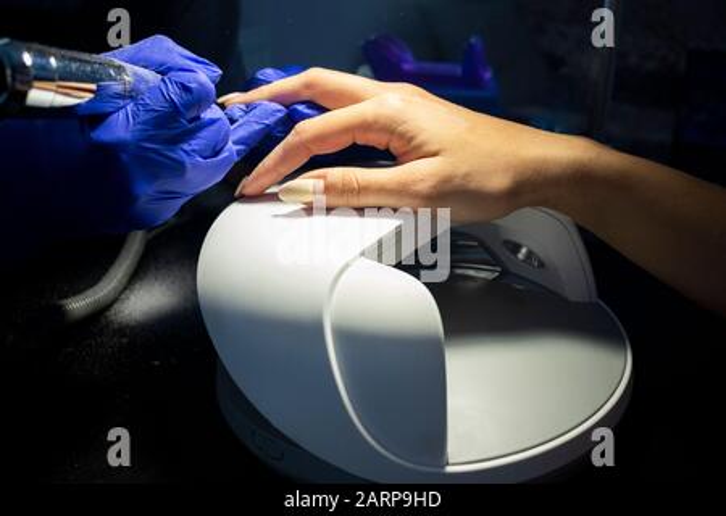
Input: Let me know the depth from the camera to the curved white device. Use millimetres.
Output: Approximately 424 millimetres
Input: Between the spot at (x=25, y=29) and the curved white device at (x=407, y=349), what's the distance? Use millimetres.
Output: Approximately 318 millimetres
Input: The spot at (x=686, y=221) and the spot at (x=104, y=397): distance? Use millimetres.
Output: Approximately 333 millimetres
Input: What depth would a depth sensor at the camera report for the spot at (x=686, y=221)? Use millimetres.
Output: Approximately 515 millimetres
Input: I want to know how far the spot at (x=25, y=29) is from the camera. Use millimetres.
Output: Approximately 567 millimetres
